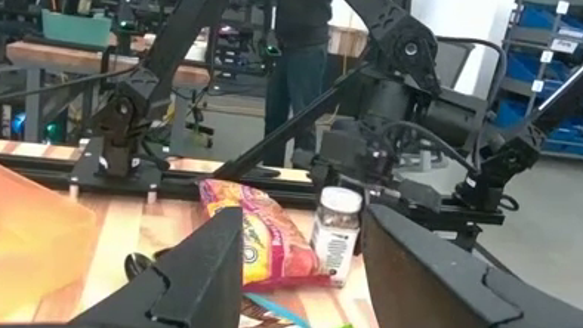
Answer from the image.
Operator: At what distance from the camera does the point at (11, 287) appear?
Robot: 0.410 m
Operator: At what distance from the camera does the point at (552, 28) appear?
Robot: 4.517 m
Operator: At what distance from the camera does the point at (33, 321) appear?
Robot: 0.412 m
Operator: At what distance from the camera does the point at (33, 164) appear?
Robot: 0.694 m
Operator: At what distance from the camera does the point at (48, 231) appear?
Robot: 0.505 m
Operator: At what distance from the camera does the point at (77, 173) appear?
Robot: 0.667 m
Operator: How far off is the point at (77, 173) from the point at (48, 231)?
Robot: 0.177 m
